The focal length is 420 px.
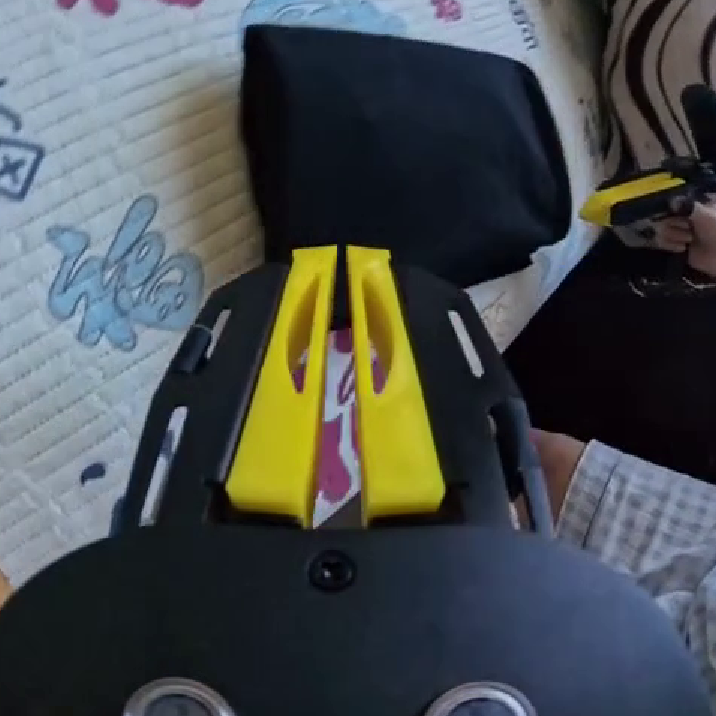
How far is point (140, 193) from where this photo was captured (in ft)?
0.711

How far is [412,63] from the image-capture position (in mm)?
255

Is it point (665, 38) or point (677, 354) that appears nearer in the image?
point (665, 38)

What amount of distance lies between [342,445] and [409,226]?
18.1 cm

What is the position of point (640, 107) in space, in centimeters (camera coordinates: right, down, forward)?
(46.0, -36.2, 49.5)

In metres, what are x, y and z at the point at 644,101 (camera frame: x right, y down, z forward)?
(0.465, -0.368, 0.484)

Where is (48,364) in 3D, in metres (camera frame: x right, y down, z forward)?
(-0.179, 0.015, 0.210)

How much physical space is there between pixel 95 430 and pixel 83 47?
0.235 m

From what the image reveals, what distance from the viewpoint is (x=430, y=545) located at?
0.059 meters

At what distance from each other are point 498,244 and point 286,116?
233 mm

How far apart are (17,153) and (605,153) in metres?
0.795

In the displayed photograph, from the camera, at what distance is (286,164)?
0.231 m

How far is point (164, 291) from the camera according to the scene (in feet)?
0.791

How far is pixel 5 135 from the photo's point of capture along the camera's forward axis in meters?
0.160

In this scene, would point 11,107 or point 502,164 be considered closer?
point 11,107

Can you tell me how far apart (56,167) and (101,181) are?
0.029 metres

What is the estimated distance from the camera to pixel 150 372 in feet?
0.813

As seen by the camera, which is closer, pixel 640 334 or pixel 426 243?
pixel 426 243

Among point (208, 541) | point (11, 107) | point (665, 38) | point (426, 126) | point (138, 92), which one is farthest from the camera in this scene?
point (665, 38)

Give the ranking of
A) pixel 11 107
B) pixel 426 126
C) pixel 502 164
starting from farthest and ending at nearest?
pixel 502 164 > pixel 426 126 > pixel 11 107

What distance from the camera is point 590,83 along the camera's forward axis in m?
0.555

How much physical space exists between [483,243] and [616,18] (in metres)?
0.550

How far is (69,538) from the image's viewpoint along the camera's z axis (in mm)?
235
